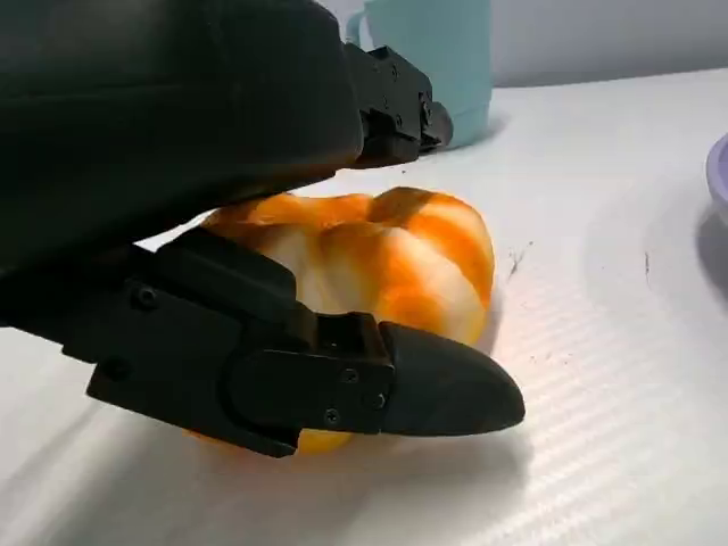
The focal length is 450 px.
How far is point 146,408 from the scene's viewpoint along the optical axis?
7.5 centimetres

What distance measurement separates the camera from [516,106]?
368 millimetres

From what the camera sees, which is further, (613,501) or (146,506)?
(146,506)

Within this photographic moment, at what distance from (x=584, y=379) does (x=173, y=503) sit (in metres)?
0.108

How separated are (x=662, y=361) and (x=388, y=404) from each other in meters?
0.080

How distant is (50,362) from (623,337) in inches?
8.12

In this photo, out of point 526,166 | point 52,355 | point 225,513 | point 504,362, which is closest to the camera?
point 225,513

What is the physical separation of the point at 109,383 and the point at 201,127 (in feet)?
0.147

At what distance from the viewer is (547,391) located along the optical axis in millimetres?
115

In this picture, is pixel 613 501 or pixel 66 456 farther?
pixel 66 456

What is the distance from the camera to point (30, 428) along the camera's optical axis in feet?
0.474

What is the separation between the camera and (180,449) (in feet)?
0.403

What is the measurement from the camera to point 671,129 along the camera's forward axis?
0.255m

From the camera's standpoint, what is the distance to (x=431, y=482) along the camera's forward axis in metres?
0.100

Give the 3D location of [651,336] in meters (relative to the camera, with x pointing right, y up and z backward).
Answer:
(0.079, -0.017, -0.124)

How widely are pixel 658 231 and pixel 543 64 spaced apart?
0.307 metres

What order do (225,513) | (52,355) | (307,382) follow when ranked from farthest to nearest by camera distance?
1. (52,355)
2. (225,513)
3. (307,382)

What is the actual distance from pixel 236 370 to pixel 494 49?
43.8 centimetres

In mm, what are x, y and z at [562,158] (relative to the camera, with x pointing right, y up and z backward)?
(108, 65, -250)

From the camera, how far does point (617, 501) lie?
0.289 feet

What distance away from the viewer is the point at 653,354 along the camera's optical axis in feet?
0.388

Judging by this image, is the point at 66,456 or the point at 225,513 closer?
the point at 225,513

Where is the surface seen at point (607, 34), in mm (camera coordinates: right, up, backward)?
(204, 207, -379)
